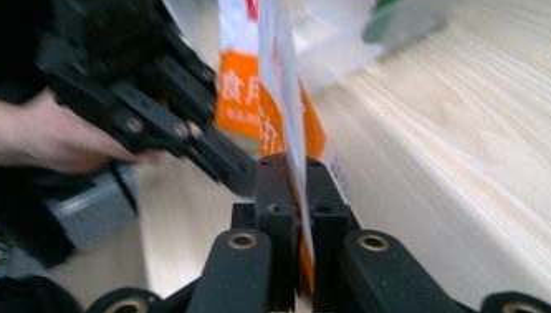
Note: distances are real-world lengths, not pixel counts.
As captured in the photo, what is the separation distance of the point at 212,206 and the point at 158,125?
0.11m

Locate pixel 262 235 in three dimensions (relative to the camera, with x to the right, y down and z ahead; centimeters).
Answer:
(-0.3, 1.6, 7.2)

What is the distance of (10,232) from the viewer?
45.3 centimetres

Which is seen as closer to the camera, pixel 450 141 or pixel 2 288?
pixel 450 141

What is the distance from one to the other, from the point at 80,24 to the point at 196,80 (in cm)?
6.5

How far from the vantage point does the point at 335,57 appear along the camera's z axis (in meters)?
0.30

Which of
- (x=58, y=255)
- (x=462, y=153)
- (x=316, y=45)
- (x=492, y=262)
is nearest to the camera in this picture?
(x=492, y=262)

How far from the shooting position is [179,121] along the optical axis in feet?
0.59

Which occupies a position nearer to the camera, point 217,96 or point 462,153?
point 217,96

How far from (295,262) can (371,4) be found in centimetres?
27.1

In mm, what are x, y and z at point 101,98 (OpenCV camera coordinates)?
(-88, -29, 176)

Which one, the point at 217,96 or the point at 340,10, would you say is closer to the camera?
the point at 217,96

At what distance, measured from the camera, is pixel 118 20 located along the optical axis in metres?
0.18

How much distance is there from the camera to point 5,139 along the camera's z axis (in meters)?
0.25

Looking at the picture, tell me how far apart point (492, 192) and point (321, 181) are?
0.588 ft

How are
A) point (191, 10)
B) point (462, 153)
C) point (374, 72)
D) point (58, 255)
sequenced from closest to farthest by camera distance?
point (462, 153) < point (374, 72) < point (191, 10) < point (58, 255)

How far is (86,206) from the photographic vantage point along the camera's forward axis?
4.086ft

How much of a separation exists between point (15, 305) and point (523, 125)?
1.448 feet

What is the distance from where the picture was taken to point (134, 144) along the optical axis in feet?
0.57

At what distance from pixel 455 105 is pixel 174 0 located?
0.26 metres

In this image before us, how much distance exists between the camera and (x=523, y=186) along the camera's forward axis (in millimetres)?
221

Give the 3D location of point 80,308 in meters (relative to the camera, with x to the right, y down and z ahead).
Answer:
(-0.187, 0.146, 0.332)

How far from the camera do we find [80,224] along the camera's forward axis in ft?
3.93
